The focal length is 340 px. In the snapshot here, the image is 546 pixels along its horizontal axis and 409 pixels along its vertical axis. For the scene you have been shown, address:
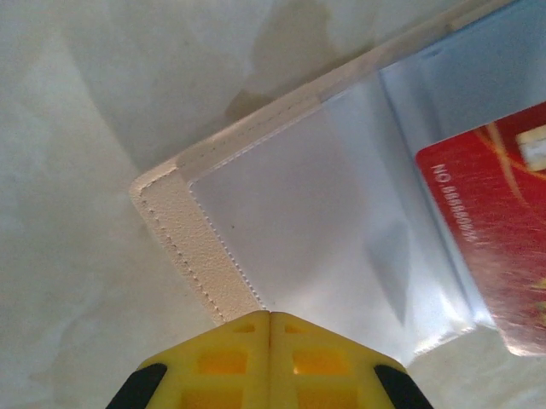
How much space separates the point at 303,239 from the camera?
0.357 feet

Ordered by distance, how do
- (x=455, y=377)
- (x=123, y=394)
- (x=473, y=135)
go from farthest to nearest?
(x=455, y=377), (x=473, y=135), (x=123, y=394)

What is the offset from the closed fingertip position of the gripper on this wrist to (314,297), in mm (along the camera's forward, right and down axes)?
(21, 15, -3)

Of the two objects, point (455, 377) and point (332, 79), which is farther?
point (455, 377)

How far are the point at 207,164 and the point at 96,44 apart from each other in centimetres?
4.2

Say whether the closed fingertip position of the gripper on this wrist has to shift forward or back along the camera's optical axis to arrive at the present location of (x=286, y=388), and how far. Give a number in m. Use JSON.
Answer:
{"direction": "back", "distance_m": 0.037}

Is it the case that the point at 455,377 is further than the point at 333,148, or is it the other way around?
the point at 455,377

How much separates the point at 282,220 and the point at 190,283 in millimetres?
36

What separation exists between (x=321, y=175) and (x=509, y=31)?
0.07m

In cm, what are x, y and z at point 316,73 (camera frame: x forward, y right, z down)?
(9.6, 1.4, -3.8)

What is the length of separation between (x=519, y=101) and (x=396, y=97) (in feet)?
0.14

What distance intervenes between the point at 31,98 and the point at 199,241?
59 millimetres

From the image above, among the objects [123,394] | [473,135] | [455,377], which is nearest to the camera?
[123,394]

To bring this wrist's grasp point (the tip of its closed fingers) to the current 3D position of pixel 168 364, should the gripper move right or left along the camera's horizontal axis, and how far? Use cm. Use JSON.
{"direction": "left", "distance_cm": 2.0}

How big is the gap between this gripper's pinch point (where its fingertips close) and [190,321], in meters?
0.03

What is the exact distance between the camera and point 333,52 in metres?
0.10

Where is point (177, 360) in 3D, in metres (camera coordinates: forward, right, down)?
(0.065, -0.018, 0.030)

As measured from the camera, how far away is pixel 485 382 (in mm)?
138

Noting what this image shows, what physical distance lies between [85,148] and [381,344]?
119 millimetres

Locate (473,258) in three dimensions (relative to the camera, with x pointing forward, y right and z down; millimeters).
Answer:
(100, 62, 15)

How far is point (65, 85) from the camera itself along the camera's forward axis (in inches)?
3.45

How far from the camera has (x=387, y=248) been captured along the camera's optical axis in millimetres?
114

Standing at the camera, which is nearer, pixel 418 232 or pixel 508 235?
pixel 508 235

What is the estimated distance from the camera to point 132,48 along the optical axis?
0.09m

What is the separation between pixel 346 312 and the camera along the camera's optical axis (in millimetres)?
118

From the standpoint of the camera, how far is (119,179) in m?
0.10

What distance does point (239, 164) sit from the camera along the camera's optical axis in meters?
0.10
